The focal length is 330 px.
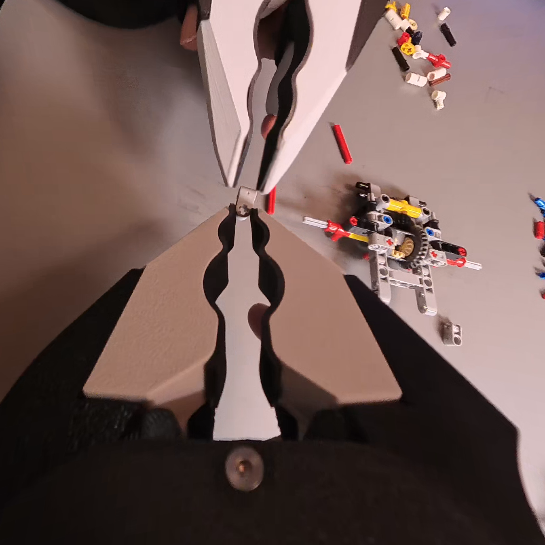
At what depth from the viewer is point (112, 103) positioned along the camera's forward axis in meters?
0.18

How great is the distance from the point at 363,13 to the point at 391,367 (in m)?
0.15

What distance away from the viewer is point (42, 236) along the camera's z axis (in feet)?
0.53

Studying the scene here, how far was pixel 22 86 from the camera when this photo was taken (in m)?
0.17

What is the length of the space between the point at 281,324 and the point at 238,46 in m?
0.11

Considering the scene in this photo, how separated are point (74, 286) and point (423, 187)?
9.93 inches

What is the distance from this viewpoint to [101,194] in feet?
0.57

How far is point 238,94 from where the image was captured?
12.4cm

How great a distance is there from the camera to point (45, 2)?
18.0 cm

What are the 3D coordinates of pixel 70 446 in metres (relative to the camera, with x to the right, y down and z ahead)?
(-0.035, 0.029, 0.056)

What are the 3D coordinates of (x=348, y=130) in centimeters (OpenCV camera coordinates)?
(5.7, -11.0, 24.6)

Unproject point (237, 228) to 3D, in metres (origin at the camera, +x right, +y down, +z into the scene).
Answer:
(-0.023, -0.029, 0.200)

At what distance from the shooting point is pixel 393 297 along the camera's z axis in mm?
231

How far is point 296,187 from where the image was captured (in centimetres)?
22.0

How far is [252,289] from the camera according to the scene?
0.20 meters
